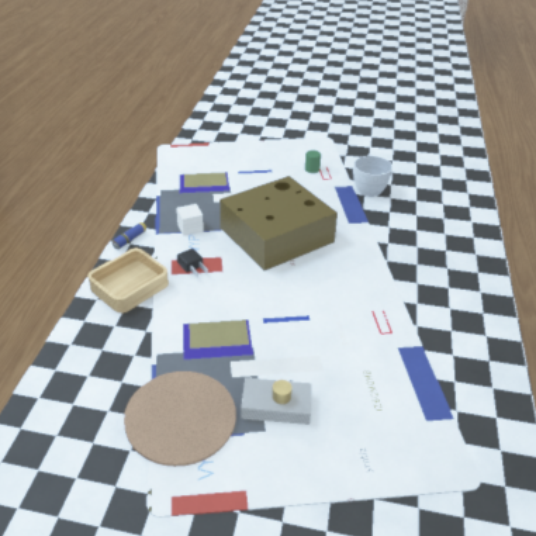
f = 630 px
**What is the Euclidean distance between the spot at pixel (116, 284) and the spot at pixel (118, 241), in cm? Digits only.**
7.6

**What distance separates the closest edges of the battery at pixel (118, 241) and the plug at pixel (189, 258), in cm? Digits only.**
7.5

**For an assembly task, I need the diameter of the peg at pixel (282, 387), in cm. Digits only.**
1.8

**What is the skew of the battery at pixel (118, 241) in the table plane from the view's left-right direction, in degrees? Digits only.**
55

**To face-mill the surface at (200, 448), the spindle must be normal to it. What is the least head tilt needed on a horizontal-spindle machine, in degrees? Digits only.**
90

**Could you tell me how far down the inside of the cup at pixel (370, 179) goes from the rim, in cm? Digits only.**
3.8

